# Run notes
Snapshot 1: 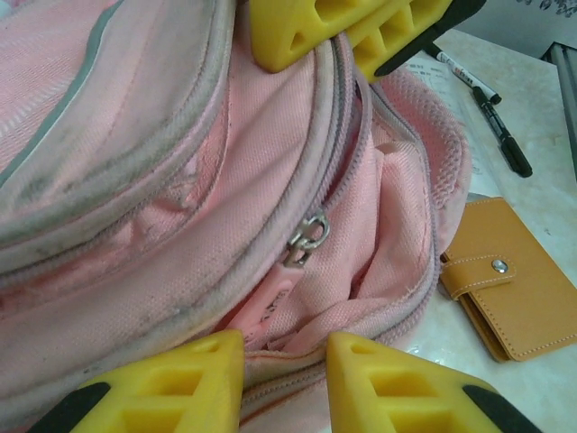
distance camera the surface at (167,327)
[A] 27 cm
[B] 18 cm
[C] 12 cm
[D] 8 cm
D
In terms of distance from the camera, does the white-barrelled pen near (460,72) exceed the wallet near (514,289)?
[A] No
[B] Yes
B
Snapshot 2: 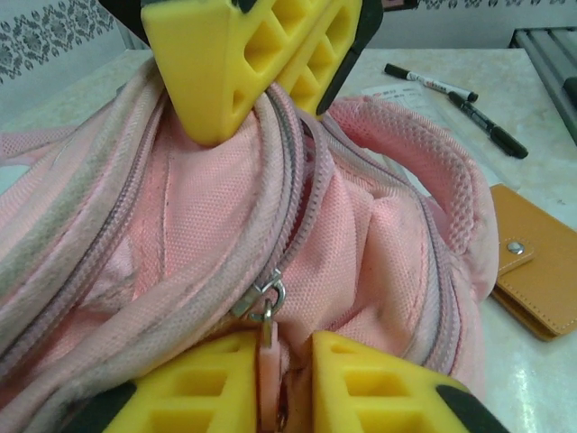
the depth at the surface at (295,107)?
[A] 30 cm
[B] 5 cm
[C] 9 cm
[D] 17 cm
C
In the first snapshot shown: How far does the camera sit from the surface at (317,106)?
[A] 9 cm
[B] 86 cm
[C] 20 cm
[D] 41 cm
A
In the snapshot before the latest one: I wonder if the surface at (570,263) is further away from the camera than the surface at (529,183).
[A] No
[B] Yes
A
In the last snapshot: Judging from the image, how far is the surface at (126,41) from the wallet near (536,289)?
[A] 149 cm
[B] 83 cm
B
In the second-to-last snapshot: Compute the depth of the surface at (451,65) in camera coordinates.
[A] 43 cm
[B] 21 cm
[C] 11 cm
A
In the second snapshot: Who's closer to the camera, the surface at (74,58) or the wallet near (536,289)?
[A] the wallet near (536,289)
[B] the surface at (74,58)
A
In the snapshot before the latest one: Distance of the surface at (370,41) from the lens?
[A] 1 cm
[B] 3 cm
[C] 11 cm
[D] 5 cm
C
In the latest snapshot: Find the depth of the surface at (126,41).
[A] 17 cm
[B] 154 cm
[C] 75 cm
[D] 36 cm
C
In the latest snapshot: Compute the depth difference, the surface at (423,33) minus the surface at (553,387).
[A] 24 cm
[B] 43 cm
B
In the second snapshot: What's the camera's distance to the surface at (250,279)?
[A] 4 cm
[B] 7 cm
B
